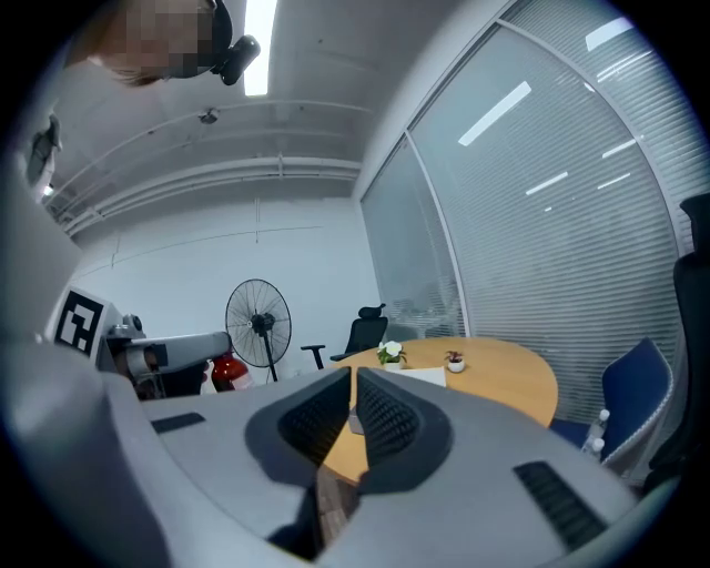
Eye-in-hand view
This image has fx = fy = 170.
- point-to-point distance point <509, 229>–the bottle located at <229, 373>: 1.09 m.
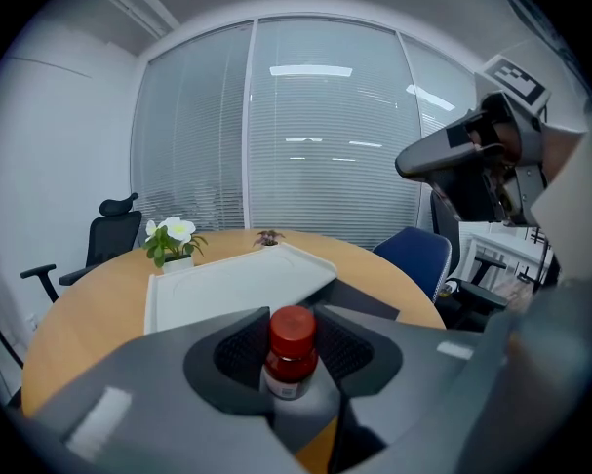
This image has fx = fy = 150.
- point-to-point distance the lid located at <229, 282>–the bottle located at <292, 351>: 0.15 m.
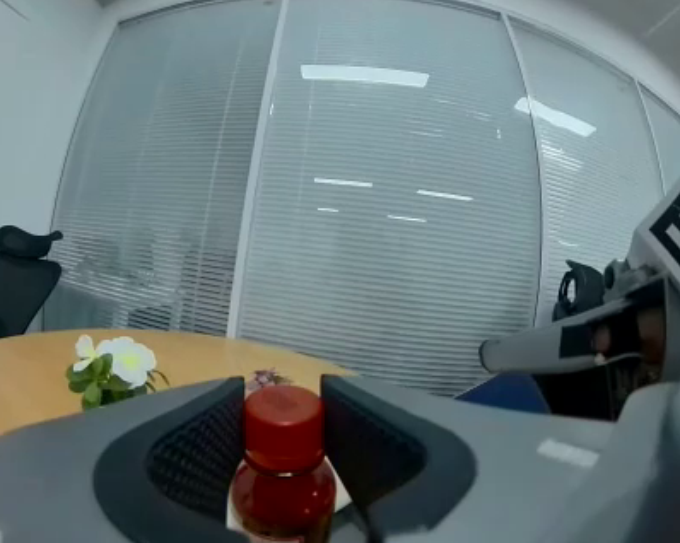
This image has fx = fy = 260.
- point-to-point distance point <460, 72>–point <243, 287>: 1.26 m.
